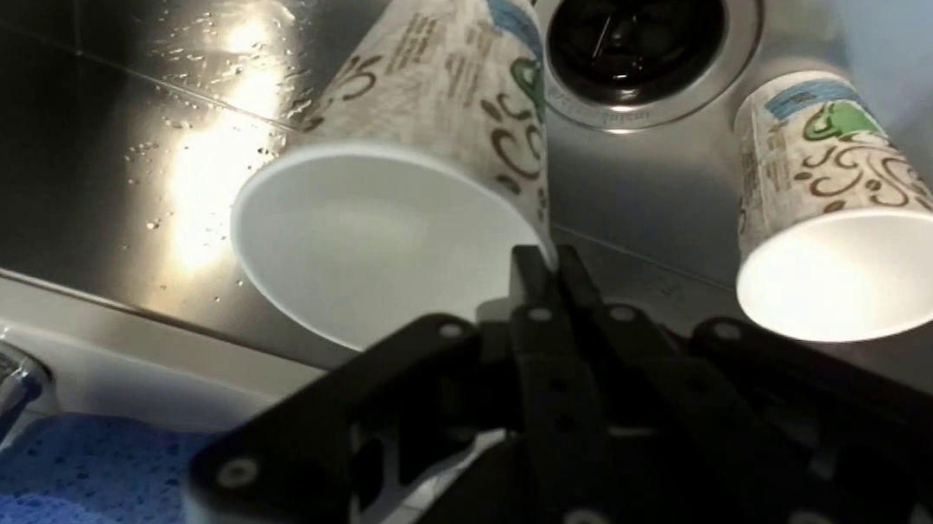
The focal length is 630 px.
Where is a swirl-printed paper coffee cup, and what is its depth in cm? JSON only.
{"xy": [858, 256], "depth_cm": 26.1}
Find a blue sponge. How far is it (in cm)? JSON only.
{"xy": [86, 475], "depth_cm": 28.2}
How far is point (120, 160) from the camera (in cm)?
34.3
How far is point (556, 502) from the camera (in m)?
0.071
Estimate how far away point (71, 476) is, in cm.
28.2
